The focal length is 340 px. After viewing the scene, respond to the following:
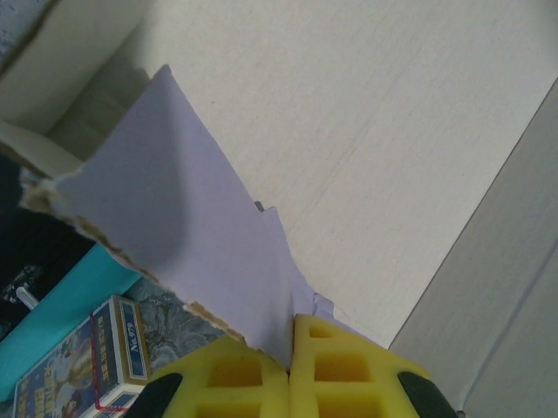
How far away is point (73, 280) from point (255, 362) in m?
0.184

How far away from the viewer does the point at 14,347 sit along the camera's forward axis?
215 mm

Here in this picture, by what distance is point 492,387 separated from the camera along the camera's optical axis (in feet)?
0.328

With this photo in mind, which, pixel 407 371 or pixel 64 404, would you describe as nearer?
pixel 407 371

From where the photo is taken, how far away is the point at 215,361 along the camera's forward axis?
0.069 meters

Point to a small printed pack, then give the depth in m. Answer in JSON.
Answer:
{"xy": [83, 367], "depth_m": 0.188}

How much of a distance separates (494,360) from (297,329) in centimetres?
6.7

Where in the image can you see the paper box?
(384, 122)

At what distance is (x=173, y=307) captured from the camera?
0.662 feet

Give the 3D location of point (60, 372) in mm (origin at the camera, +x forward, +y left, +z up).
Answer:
(196, 129, -94)

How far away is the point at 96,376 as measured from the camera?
0.179 metres

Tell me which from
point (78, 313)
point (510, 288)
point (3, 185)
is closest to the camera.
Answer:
point (510, 288)

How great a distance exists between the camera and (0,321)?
0.255 metres

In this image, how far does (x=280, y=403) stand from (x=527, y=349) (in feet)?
0.293

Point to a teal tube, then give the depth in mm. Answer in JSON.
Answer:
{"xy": [61, 308], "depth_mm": 211}

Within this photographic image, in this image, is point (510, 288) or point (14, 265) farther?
point (14, 265)

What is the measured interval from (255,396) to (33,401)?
0.698 feet

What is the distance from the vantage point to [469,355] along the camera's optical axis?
0.107 metres

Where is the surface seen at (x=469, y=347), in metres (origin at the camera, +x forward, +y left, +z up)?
(0.108, -0.059, -0.044)

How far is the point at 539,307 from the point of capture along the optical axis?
0.110m
